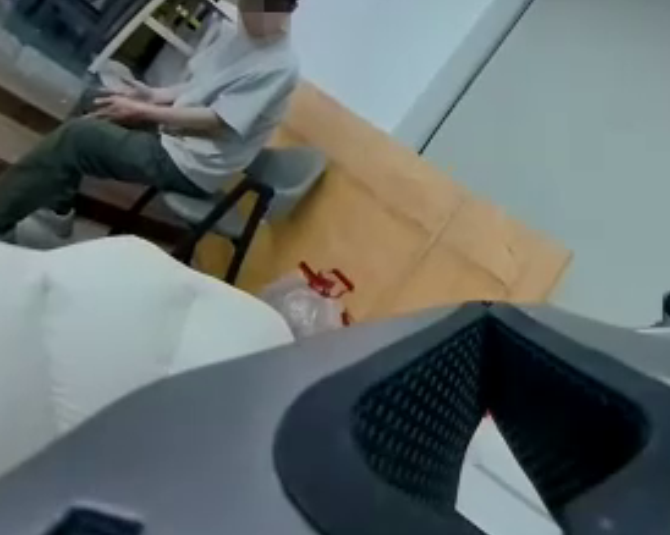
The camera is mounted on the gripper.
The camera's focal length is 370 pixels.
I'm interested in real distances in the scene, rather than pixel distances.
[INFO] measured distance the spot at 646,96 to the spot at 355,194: 119 cm
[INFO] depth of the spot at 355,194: 138 cm
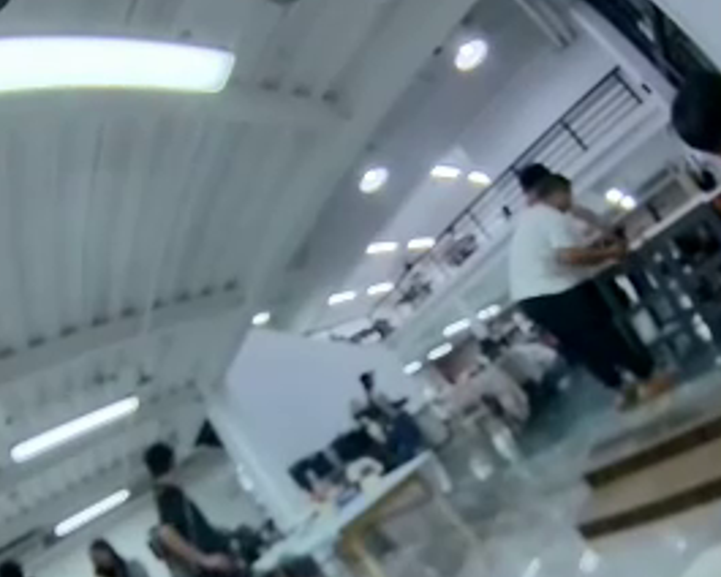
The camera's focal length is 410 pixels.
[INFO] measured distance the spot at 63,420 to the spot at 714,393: 446 cm
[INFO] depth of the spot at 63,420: 303 cm
